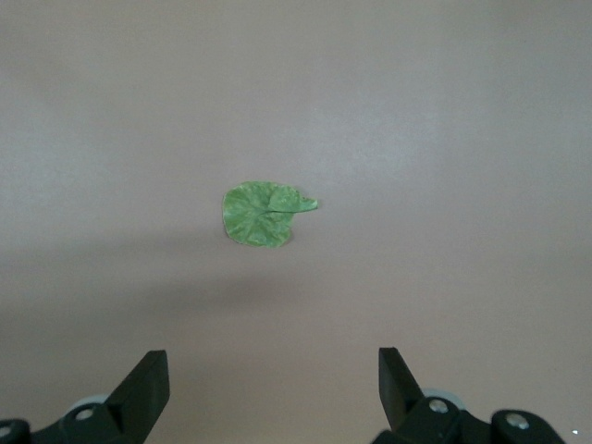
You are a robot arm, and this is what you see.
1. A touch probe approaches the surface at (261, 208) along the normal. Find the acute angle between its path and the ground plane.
90°
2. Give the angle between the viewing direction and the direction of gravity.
7°
